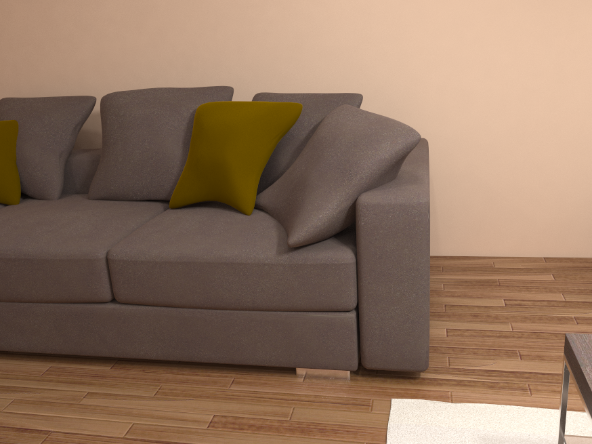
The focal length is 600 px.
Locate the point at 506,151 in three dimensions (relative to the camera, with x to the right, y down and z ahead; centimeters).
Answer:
(118, -39, 340)

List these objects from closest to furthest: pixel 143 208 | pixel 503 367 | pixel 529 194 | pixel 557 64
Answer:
1. pixel 503 367
2. pixel 143 208
3. pixel 557 64
4. pixel 529 194

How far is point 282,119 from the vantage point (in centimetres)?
269

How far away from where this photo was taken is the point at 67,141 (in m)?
3.39

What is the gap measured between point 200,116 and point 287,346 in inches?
47.5

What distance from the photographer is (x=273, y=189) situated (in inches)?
104

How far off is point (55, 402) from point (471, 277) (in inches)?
85.8

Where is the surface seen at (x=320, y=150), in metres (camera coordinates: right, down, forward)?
(0.10, -0.29, 2.42)

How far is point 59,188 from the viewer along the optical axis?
10.9 ft

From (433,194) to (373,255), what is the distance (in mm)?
1476

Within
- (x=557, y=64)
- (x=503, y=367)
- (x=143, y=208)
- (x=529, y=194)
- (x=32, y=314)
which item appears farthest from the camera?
(x=529, y=194)

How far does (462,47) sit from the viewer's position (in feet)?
10.8

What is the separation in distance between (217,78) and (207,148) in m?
0.98

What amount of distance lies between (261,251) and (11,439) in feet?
3.75

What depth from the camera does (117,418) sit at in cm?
224

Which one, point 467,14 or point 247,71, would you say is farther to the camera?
point 247,71

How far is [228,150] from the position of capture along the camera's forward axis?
106 inches

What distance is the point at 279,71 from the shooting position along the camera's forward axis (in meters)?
3.52

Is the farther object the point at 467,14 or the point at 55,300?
the point at 467,14

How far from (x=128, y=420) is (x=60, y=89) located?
243cm

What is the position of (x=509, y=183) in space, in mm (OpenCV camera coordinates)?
(1212, -219, 3447)

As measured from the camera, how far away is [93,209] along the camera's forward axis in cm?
296

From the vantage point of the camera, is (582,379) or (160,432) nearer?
(582,379)
